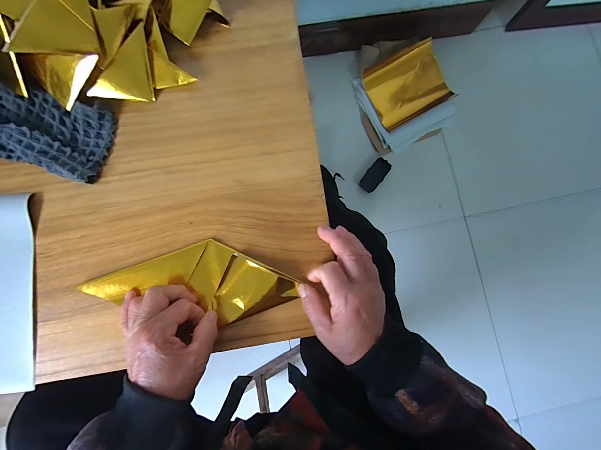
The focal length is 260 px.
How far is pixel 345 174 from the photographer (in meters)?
0.780

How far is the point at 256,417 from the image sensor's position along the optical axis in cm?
34.4

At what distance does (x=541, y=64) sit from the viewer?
2.864ft

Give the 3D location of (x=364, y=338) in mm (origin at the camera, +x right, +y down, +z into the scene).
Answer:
(62, 109, 250)

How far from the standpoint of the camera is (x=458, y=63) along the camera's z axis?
3.228ft

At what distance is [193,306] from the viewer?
277mm

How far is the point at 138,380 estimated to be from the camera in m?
0.229

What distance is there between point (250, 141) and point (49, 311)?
29.2cm

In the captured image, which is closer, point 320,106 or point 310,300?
point 310,300

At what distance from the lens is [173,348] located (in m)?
0.240

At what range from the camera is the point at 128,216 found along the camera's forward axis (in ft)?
0.987

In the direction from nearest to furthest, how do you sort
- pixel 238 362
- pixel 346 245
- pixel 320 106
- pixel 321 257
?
pixel 346 245, pixel 321 257, pixel 238 362, pixel 320 106

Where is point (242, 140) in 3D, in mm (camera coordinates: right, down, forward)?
(-70, -103, 315)

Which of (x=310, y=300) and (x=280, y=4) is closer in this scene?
(x=310, y=300)

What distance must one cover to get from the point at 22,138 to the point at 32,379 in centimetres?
26.1

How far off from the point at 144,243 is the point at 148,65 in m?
0.206

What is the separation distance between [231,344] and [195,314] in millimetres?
53

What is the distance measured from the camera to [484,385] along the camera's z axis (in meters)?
0.832

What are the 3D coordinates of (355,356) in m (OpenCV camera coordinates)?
(0.053, 0.129, 0.254)

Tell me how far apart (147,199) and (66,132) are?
0.116 metres

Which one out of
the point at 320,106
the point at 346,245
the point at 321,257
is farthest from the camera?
the point at 320,106

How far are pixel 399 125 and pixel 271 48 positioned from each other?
571mm

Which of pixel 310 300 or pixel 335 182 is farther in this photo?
pixel 335 182
